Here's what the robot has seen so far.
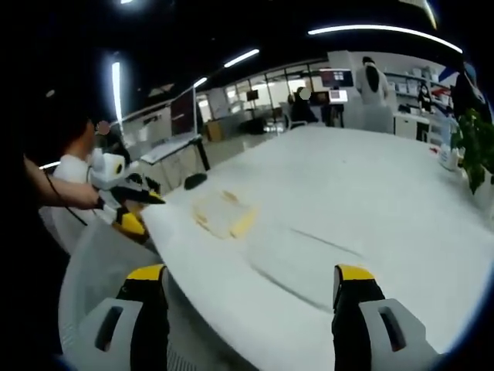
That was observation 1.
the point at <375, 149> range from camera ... 0.57 m
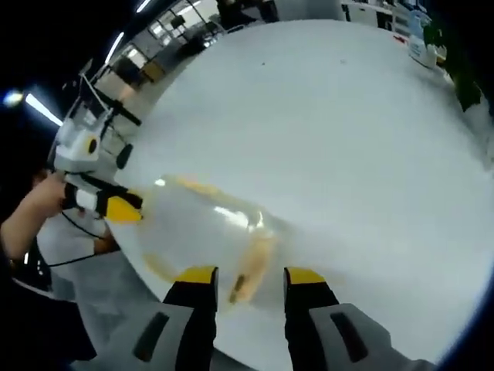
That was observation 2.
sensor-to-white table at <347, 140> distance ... 0.20 m
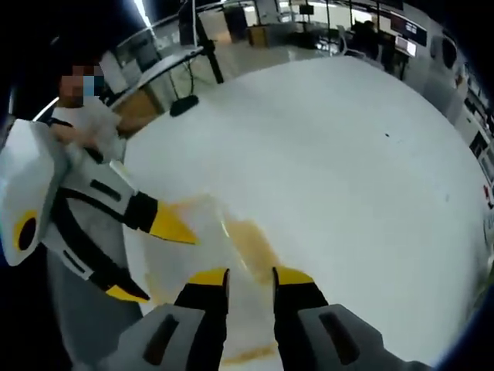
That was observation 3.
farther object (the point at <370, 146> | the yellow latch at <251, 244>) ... the point at <370, 146>
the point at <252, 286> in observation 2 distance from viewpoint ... 0.19 m
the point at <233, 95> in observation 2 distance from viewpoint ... 0.34 m
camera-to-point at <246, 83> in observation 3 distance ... 0.45 m
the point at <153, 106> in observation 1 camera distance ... 4.18 m
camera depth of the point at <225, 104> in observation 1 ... 5.18 m
